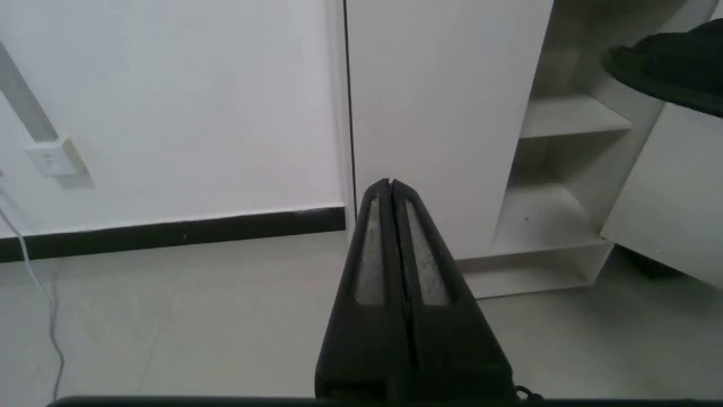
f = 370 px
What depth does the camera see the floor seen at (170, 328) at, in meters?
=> Approx. 0.598 meters
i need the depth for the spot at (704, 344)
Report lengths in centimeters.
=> Approx. 57.9 centimeters
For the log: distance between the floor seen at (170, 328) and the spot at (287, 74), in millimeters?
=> Approx. 452 millimeters
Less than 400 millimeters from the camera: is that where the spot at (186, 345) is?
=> No
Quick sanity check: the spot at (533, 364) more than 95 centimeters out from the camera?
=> No
